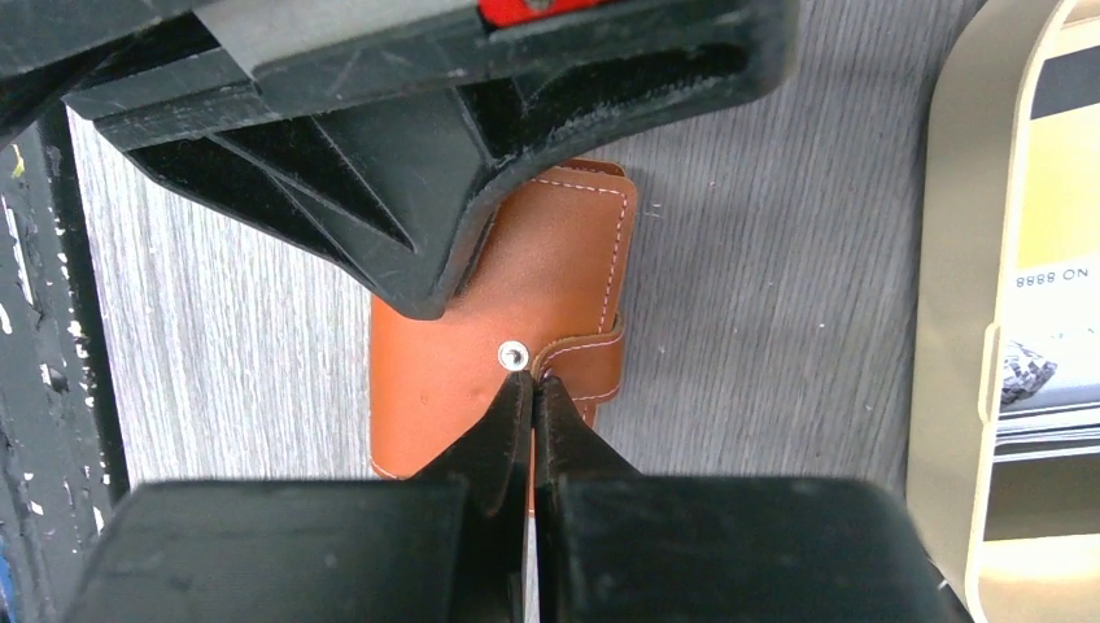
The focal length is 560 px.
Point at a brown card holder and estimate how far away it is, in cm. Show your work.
Pixel: (536, 299)
Edge pixels: (371, 318), (619, 318)
Size in the image = 619 - 371 = 248 px
Physical size ≈ 7.1 cm
Distance = focal length * physical size / size in the image = 560 * 7.1 / 248 = 16.0 cm
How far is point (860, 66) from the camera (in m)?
0.149
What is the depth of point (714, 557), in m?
0.031
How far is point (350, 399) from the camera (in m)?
0.203
